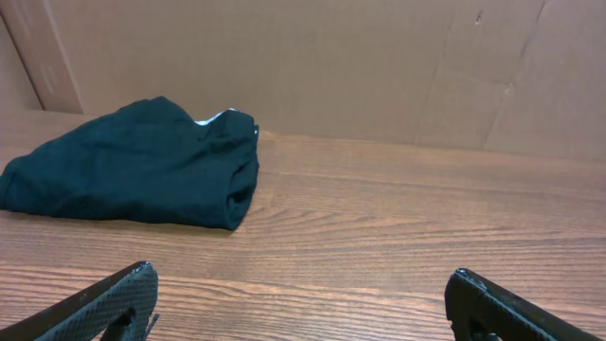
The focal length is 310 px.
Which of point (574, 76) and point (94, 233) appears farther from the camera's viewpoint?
point (574, 76)

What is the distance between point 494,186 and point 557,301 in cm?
23.4

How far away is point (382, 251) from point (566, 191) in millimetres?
396

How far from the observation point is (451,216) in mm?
425

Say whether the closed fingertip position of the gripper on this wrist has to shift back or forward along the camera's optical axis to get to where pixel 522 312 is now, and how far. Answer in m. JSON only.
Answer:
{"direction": "back", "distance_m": 0.029}

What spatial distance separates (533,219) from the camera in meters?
0.436

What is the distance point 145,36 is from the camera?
532 millimetres

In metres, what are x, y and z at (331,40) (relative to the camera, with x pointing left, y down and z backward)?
(-0.047, -0.226, -0.529)

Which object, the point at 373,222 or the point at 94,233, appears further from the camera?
the point at 373,222

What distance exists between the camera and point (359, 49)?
536 millimetres

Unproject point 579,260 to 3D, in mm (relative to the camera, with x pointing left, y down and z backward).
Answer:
(-336, 108, -371)

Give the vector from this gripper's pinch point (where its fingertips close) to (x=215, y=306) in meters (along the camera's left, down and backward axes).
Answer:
(0.079, 0.087, -0.178)

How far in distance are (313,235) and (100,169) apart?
0.267 m

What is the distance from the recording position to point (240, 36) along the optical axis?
0.529 metres

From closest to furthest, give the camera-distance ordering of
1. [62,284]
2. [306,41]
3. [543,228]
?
[62,284] < [543,228] < [306,41]

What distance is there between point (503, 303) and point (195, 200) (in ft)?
1.030

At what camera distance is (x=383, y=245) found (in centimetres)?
36.3

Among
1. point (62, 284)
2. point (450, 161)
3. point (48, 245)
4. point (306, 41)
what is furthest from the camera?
point (450, 161)

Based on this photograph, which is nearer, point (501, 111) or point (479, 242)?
point (479, 242)

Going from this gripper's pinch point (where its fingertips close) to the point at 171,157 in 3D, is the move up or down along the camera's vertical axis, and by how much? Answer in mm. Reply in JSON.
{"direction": "up", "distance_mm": 52}

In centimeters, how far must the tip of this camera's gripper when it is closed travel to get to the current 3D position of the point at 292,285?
22.0

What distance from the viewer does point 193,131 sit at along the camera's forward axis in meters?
0.484

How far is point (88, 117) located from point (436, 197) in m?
0.658

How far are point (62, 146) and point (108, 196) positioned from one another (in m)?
0.122

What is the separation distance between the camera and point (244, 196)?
377 mm

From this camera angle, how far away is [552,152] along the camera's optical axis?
639mm

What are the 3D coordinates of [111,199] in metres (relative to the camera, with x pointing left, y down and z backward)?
(0.208, 0.030, -0.328)
